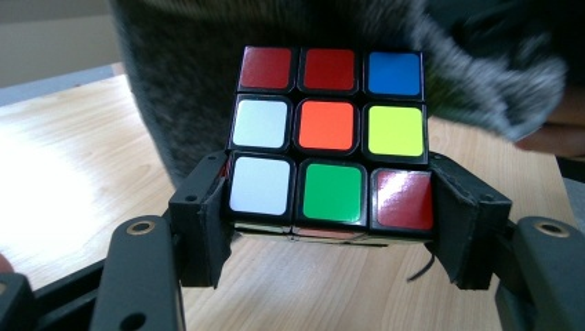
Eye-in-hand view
Locate a cube and estimate the distance from the camera (cm).
x=330, y=138, 9 cm
Camera-to-pixel x=2, y=222 range? Use cm. No need to be exact.
approx. 21 cm
Camera-to-pixel x=442, y=59 range? Use cm. No need to be exact.
approx. 11 cm
